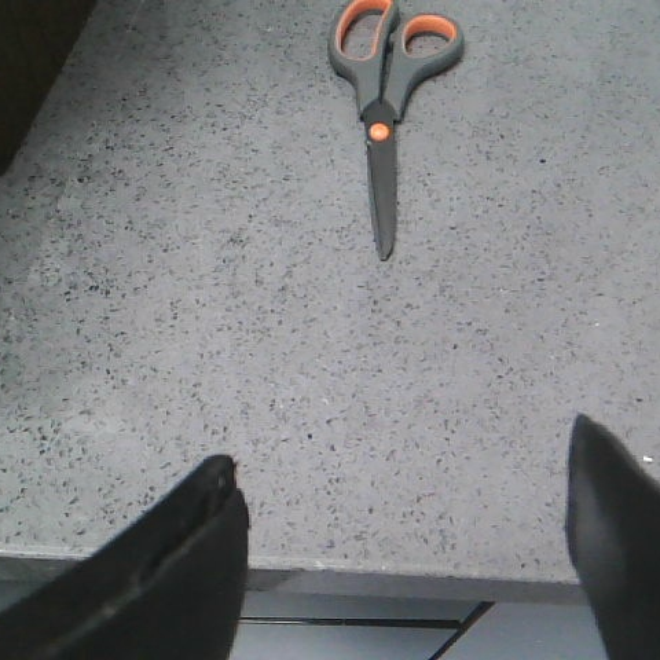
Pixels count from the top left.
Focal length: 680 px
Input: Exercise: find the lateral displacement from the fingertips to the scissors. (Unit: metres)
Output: left by 0.013 m
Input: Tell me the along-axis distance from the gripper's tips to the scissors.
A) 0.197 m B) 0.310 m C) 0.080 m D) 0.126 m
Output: B)
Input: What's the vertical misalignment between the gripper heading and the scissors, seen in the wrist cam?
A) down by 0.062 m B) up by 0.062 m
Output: B)
